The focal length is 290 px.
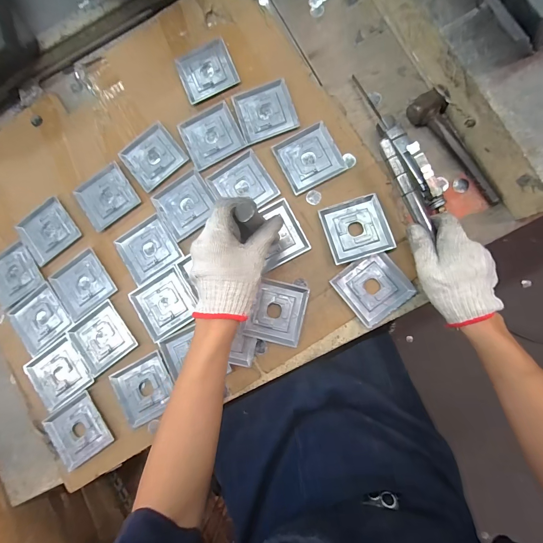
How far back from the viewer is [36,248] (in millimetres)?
484

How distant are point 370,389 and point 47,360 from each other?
20.33 inches

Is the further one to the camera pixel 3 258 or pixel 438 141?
pixel 3 258

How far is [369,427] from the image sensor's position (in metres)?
0.431

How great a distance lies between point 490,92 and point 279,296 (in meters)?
0.381

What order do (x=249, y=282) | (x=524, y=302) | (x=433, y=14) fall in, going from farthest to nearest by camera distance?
(x=524, y=302), (x=433, y=14), (x=249, y=282)

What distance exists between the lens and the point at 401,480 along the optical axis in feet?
1.203

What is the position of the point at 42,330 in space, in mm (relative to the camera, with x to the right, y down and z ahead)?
(-377, 97, 474)

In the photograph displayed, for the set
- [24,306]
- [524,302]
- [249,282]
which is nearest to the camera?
[249,282]

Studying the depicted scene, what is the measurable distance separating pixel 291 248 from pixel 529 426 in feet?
1.134

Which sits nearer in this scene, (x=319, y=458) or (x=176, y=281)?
(x=319, y=458)

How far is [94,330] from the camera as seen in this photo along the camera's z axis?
0.466 metres

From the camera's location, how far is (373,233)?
422mm

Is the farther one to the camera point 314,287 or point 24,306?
point 24,306

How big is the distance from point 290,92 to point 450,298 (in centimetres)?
38.6

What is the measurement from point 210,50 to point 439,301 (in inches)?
20.81

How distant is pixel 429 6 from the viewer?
1.255 feet

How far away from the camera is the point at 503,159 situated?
0.384 metres

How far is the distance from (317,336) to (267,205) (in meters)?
0.216

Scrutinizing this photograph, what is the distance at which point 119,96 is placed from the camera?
496mm

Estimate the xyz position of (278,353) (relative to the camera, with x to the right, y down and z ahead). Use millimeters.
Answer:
(10, 123, 435)

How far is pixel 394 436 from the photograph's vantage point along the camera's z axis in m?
0.419

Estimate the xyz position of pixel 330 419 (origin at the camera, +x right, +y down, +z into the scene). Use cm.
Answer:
(9.1, 23.0, 44.7)
